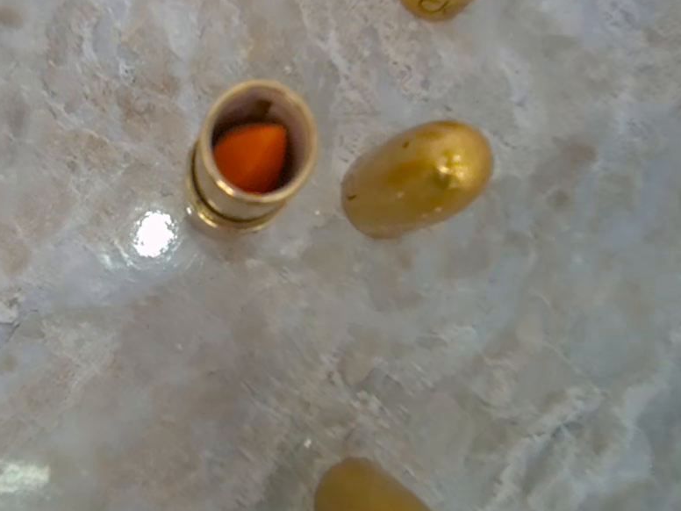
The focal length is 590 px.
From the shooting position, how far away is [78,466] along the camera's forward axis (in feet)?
0.410

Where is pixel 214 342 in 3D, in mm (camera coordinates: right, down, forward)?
(-30, 19, 135)

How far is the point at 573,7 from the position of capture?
164 mm

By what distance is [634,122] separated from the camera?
0.166 metres

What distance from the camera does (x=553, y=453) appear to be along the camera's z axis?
0.155m

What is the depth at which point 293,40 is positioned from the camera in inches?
5.72

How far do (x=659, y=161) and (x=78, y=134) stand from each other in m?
0.139

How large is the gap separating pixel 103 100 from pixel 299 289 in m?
0.063

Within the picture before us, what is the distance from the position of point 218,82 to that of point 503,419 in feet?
0.324

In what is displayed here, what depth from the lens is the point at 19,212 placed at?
12.4 cm

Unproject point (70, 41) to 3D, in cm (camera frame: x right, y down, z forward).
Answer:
(-6.5, -4.9, 13.0)

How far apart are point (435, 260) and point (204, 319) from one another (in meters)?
0.056

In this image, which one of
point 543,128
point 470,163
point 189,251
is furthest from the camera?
point 543,128

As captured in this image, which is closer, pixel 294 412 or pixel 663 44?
pixel 294 412

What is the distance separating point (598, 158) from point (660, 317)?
0.037 m

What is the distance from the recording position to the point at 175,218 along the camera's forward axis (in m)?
0.134

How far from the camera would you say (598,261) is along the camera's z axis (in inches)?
6.36

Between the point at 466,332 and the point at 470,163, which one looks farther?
the point at 466,332

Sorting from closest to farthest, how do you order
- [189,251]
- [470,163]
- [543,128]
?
[470,163], [189,251], [543,128]

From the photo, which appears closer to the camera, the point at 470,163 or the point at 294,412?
the point at 470,163

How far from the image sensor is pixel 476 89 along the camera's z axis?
0.513 feet

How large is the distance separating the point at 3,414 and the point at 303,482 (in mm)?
70

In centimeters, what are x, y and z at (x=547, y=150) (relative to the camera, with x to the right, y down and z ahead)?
(4.6, -2.4, 16.0)
